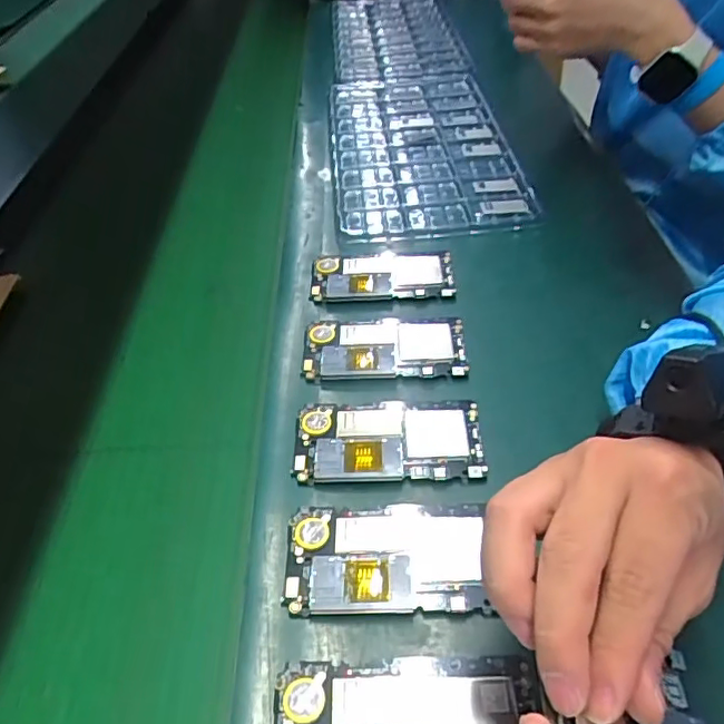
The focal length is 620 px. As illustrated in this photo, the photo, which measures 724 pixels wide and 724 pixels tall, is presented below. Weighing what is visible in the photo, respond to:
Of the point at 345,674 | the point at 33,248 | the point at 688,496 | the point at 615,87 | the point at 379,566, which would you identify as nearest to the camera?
the point at 688,496

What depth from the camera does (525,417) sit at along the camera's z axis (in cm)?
44.0

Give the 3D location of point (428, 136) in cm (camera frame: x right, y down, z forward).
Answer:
(8.1, -27.7, 76.3)

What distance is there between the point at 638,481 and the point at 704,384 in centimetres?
7.5

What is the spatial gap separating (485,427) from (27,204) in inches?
35.71

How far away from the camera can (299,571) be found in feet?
1.169

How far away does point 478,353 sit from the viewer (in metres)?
0.482

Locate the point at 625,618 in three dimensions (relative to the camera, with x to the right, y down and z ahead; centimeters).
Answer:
(9.4, 9.1, 22.1)

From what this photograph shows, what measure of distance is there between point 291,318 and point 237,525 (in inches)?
7.82

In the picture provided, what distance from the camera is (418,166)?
705 millimetres

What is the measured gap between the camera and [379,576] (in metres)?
0.348

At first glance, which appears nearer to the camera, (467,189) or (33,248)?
(467,189)

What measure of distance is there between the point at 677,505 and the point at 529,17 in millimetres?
497

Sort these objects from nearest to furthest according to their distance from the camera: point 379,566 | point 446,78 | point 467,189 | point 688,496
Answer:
point 688,496
point 379,566
point 467,189
point 446,78

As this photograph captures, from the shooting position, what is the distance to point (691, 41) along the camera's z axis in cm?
54.3

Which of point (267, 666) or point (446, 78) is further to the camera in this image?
point (446, 78)

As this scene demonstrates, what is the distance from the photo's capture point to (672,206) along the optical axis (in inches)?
27.20

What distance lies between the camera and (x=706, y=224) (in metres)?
0.667

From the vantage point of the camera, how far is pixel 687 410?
0.287 meters

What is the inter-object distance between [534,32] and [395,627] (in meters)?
0.523

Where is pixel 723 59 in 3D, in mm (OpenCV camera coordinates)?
(318, -266, 547)

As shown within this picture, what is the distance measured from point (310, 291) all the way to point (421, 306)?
0.329ft
